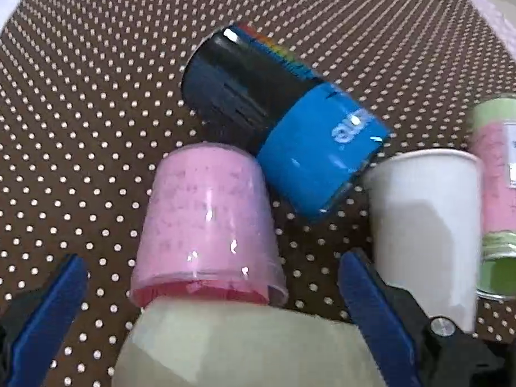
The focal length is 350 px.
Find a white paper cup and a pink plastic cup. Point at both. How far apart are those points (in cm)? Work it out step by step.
White paper cup: pixel (425, 194), depth ≈ 14.0 cm
Pink plastic cup: pixel (207, 241), depth ≈ 13.2 cm
Offset in the image plane ≈ 10.3 cm
Depth offset = 14.0 - 13.2 = 0.8 cm
Straight-line distance = √(offset in the image plane² + depth offset²) = √(10.3² + 0.8²) = 10.3 cm
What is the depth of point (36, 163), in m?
0.21
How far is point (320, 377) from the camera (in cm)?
9.2
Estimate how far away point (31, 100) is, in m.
0.24
